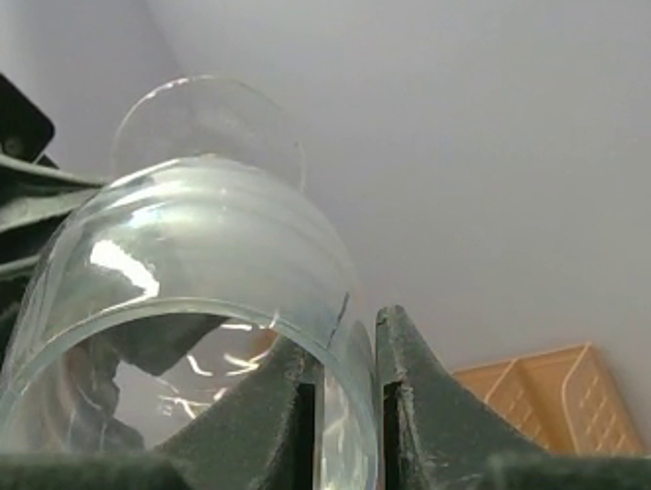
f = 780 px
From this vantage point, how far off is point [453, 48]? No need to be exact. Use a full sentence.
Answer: Point [453, 48] is at a depth of 27 inches.
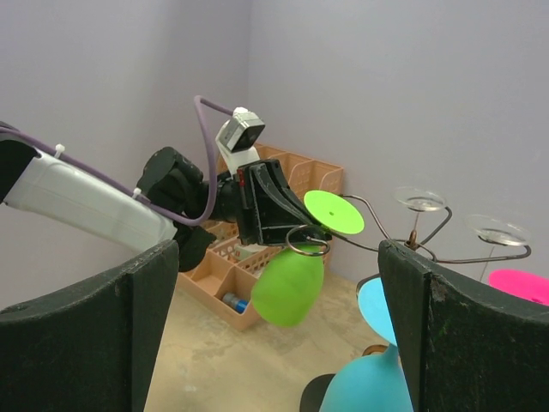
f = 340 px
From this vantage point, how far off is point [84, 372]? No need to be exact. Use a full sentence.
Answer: Point [84, 372] is at a depth of 3 inches.
